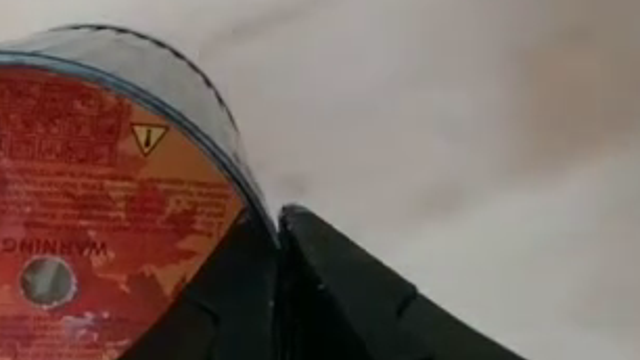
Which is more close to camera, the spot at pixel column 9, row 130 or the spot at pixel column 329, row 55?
the spot at pixel column 9, row 130

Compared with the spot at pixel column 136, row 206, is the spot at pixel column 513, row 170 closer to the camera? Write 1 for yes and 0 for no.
0

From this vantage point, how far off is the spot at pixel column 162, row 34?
9 inches

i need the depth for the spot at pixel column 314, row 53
9 inches

